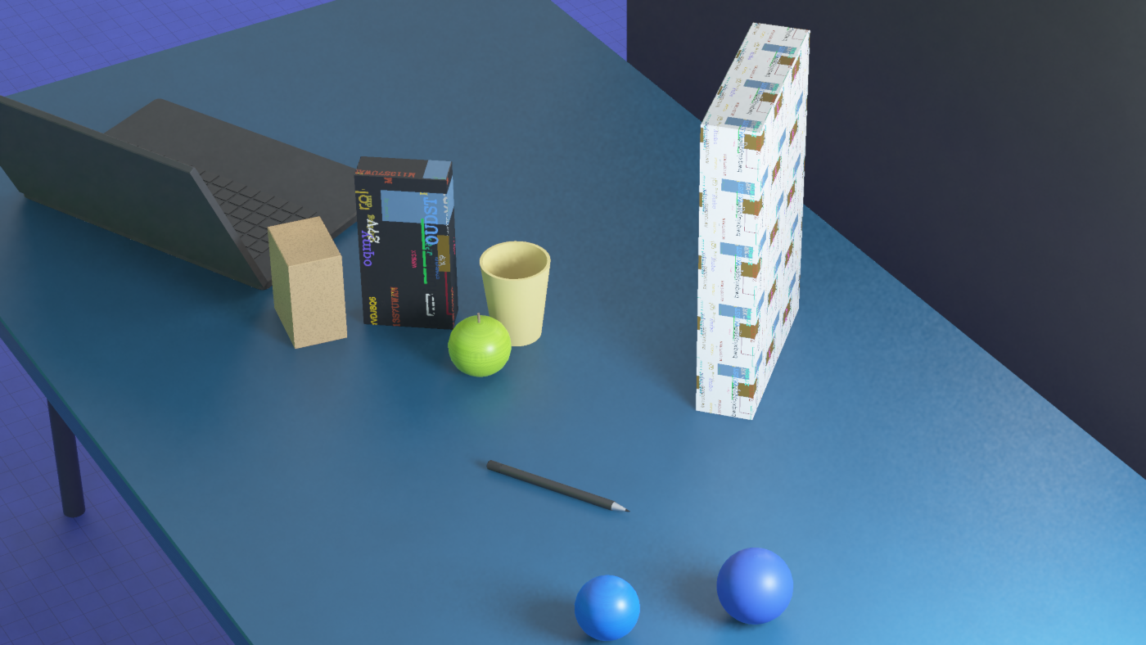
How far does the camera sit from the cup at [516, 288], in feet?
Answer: Around 9.3 ft.
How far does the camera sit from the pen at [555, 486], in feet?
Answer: Around 8.8 ft.
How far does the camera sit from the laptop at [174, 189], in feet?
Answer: Around 9.4 ft.
